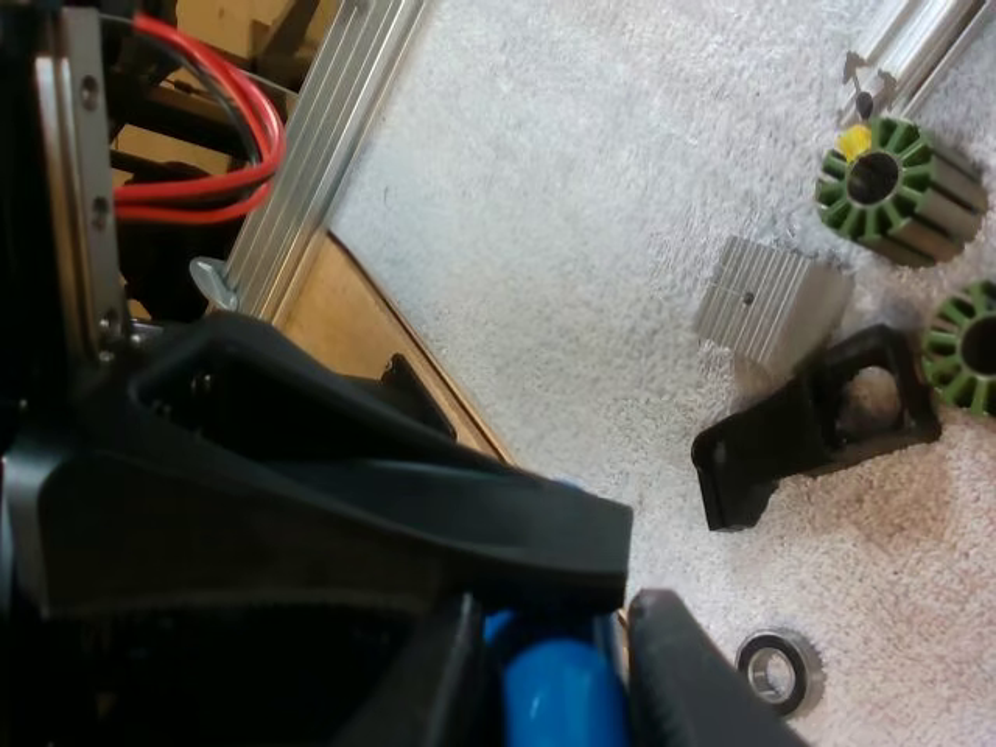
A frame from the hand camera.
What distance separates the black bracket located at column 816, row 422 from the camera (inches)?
~13 inches.
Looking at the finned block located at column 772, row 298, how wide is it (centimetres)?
~5 centimetres.
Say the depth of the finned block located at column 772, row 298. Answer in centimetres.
~34 centimetres.
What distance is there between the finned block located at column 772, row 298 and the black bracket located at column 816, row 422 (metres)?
~0.05 metres.
